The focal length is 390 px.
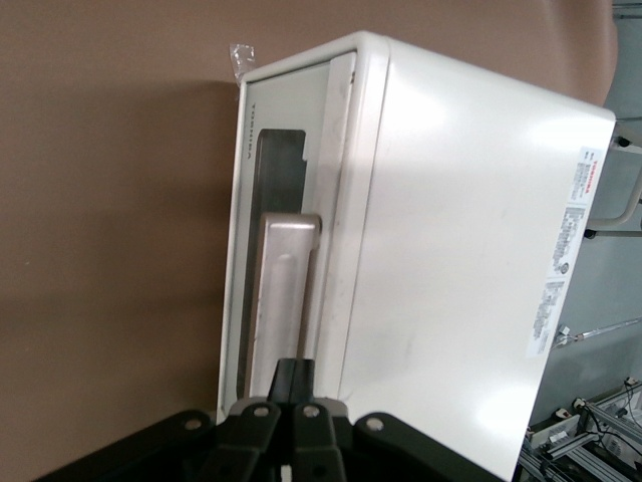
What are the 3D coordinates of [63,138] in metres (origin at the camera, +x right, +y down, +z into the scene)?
(-0.193, -0.076, 0.282)

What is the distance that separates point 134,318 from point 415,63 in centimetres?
30.6

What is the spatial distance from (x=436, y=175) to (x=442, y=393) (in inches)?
5.31

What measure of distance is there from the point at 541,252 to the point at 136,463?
246 mm

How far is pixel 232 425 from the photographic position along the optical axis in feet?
0.332

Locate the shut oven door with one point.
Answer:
(286, 211)

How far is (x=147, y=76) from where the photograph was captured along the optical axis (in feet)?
0.978

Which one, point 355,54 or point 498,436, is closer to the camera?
point 355,54

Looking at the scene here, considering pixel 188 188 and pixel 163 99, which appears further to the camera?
pixel 188 188

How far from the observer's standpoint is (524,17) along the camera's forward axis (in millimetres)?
469

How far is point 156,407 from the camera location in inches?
14.56

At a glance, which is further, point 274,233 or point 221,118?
point 221,118

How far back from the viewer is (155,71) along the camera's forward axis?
30.0cm

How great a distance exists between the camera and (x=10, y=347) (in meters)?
0.299

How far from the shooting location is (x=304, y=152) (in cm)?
20.7

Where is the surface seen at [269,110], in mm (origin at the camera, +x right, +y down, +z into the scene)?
(-38, -87, 258)

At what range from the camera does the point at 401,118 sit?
0.561 ft

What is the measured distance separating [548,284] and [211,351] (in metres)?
0.302
